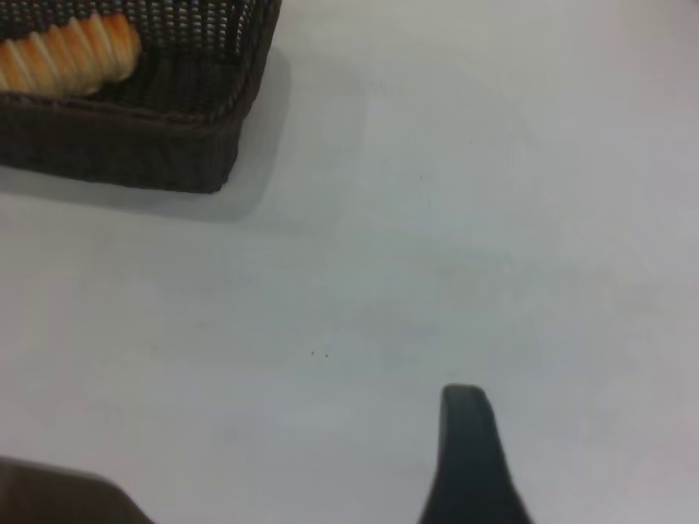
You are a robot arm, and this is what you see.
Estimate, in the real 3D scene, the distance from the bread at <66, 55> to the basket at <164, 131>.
15.6 cm.

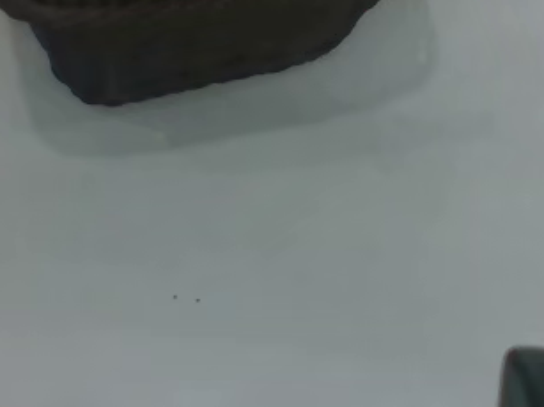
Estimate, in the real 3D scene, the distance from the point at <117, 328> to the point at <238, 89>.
13.4 cm.

